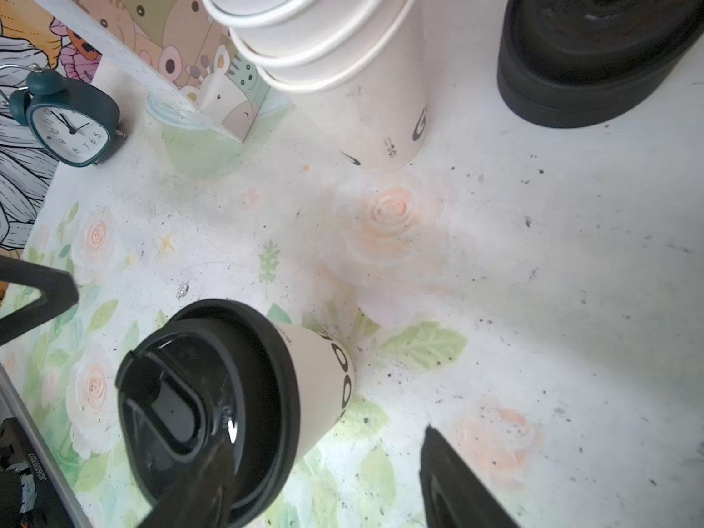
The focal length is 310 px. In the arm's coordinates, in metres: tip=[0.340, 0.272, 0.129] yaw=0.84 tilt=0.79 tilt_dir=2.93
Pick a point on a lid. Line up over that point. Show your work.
Lid: pixel (181, 398)
Going straight down, the gripper lands at: (408, 386)
Error right in the image ≈ -0.064 m
Error up in the image ≈ 0.007 m, after correcting for the viewing angle (in raw pixels, the point is below the landing spot)
Image right, in the arm's axes = (cos(yaw), sin(yaw)) = (cos(0.84), sin(0.84)) = (0.667, 0.745)
Image up, in the arm's axes = (-sin(yaw), cos(yaw)) = (-0.745, 0.667)
Move = error right · image right + error up · image up = -0.064 · (0.667, 0.745) + 0.007 · (-0.745, 0.667) = (-0.048, -0.043) m
Target = tip + move = (0.340, 0.272) + (-0.048, -0.043) = (0.292, 0.229) m
Length of the move = √((-0.048)² + (-0.043)²) = 0.064 m
Lined up before the move (within 0.02 m)? 0.064 ≥ 0.02, so no
